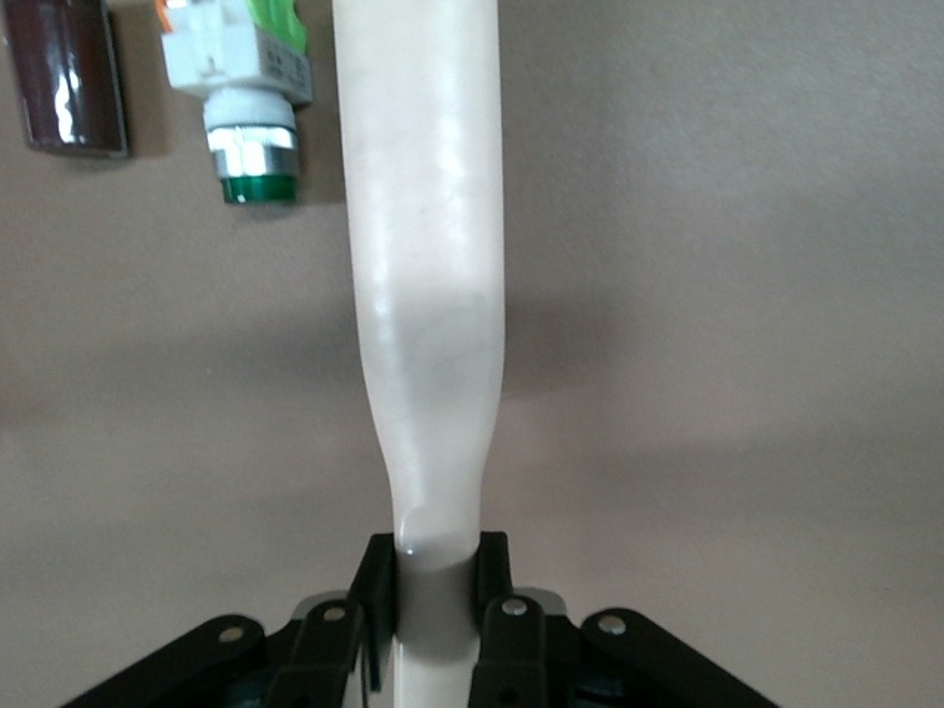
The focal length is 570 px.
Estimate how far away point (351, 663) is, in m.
0.099
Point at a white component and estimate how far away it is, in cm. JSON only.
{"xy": [418, 59], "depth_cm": 12.9}
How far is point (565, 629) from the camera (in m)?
0.116
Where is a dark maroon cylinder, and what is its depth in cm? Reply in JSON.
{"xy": [61, 37], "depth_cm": 18.1}
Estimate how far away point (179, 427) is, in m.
0.229
